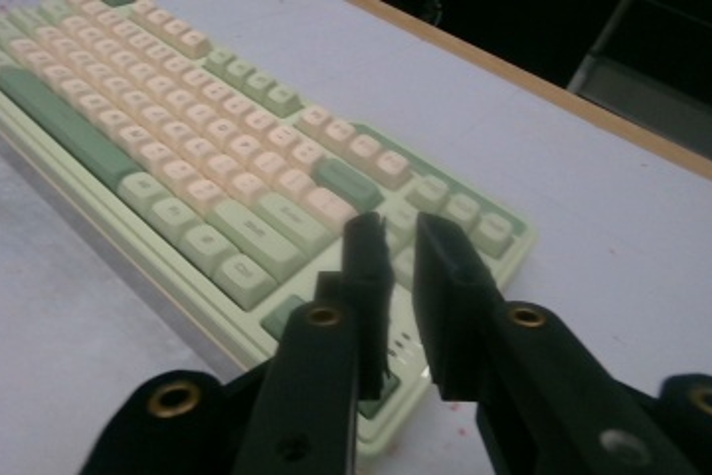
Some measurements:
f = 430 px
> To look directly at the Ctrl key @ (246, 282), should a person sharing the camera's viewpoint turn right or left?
left
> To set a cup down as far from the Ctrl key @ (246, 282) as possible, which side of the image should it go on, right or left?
right
